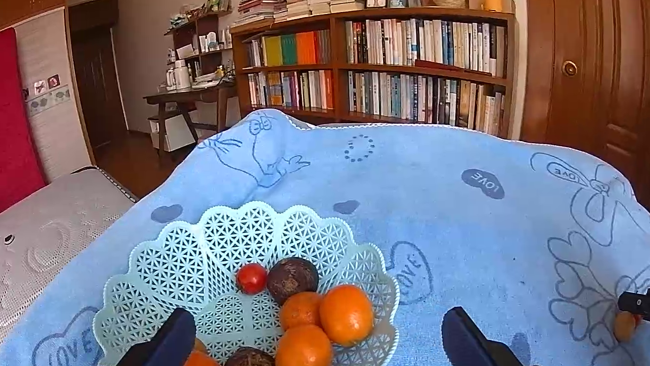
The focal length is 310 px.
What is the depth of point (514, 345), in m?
0.20
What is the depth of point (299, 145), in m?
0.52
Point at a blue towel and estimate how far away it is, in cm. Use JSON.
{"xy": [470, 248], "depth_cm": 29.3}
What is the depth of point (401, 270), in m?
0.28
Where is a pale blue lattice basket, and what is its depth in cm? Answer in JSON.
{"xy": [219, 248], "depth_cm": 27.8}
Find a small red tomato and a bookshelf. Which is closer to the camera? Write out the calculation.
Small red tomato: at (251, 278), depth ≈ 25.3 cm
Bookshelf: at (370, 62), depth ≈ 129.4 cm
Compare the depths: 25.3 < 129.4
Answer: small red tomato
